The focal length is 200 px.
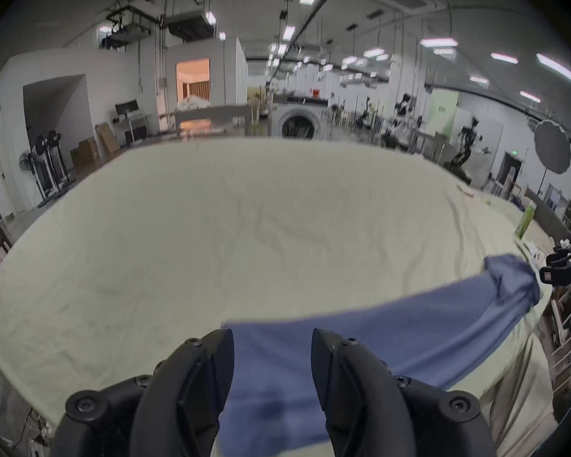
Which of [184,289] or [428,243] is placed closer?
[184,289]

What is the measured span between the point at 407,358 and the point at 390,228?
0.864 ft

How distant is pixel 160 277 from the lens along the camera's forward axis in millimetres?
228

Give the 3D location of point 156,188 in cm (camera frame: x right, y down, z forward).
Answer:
(-33.1, -10.9, 43.7)

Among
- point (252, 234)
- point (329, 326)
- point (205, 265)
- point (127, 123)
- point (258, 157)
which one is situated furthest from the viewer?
point (127, 123)

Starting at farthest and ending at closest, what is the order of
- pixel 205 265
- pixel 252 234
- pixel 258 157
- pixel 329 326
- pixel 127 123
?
pixel 127 123, pixel 258 157, pixel 252 234, pixel 205 265, pixel 329 326

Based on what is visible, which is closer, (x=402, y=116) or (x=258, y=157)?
(x=258, y=157)

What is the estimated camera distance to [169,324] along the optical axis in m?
0.181

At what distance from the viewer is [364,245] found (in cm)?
32.4

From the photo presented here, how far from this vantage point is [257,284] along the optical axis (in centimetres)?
24.1

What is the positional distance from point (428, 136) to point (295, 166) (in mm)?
5261

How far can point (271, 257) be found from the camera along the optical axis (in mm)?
282

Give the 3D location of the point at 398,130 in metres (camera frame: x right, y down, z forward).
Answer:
(2.852, -2.483, 4.120)

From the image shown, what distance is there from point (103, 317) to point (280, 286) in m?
0.243

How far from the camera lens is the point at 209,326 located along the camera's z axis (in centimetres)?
18.9

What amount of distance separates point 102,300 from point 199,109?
1.960m

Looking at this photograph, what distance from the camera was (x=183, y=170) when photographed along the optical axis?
54.7cm

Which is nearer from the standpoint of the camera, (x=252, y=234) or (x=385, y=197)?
(x=252, y=234)

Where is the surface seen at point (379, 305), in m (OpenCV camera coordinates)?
(0.124, 0.098, 0.229)

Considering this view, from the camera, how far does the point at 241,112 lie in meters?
1.765

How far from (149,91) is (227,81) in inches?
97.03

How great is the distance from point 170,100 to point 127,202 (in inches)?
279.94

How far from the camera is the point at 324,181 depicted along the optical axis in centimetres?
52.2
